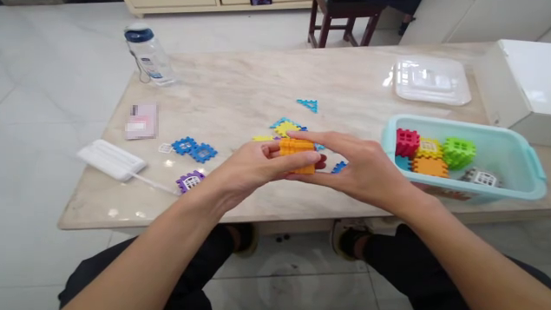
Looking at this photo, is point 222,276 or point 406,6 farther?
point 406,6

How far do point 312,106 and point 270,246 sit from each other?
0.630 metres

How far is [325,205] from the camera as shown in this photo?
0.564m

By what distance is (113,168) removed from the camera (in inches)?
23.36

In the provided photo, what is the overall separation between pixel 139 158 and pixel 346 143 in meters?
0.470

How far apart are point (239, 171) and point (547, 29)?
1.368 m

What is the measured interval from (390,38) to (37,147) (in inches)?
77.36

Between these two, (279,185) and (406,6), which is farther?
(406,6)

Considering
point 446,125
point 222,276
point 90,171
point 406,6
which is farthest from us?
point 406,6

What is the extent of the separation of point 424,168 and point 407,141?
0.246ft

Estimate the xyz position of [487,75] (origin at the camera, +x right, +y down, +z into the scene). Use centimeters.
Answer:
(57.8, -28.8, 72.4)

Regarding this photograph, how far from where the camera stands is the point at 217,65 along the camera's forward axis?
82.4 centimetres

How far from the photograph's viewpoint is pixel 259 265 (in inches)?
37.49

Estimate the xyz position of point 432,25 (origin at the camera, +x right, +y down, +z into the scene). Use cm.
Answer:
(64.2, -69.7, 103.5)

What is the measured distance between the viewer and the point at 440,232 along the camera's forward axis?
307 millimetres

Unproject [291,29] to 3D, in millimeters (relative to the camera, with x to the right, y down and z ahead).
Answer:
(111, -1117, 1691)

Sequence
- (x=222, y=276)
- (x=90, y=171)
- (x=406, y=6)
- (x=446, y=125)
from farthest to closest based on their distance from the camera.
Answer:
(x=406, y=6), (x=222, y=276), (x=90, y=171), (x=446, y=125)

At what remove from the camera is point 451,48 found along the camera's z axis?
2.743 feet

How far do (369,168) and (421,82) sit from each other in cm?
61.9

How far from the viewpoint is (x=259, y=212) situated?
21.95 inches

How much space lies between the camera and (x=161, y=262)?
0.294 metres

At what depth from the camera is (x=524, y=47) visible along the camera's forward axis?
0.658 m
